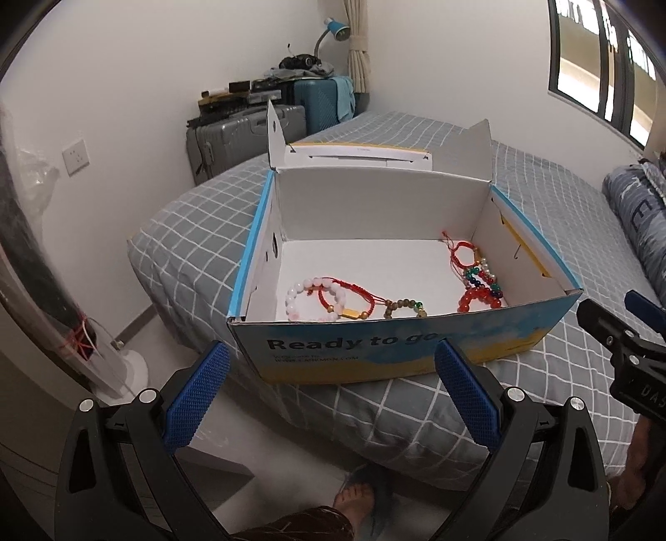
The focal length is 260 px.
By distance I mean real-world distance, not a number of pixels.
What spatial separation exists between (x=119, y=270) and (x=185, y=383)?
991 millimetres

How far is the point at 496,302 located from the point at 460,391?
277mm

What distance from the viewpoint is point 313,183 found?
1.071ft

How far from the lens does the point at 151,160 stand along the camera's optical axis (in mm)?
684

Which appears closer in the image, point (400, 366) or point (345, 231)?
point (400, 366)

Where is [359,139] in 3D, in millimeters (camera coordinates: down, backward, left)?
(-524, -902, -111)

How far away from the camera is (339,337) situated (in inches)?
6.54

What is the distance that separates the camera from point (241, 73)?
0.797m

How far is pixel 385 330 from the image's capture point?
16.4 cm

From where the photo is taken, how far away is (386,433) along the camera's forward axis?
23.1 cm

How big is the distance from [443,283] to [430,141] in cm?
87.2

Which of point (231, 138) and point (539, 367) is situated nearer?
point (539, 367)

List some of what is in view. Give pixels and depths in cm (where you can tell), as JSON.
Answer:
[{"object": "red cord bracelet", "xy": [346, 298]}, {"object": "multicolour bead bracelet", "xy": [483, 281]}, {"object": "brown bead bracelet", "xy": [406, 308]}, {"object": "pink bead bracelet", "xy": [310, 298]}, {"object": "open blue-and-white cardboard box", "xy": [400, 354], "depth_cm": 19.5}]

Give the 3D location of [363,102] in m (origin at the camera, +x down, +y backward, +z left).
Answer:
(-0.990, -1.241, -0.186)

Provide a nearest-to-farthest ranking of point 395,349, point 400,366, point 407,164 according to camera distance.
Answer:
point 395,349 → point 400,366 → point 407,164

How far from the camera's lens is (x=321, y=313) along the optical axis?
296 mm

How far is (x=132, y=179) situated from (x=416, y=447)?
1033mm

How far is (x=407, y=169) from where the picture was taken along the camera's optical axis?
0.321m
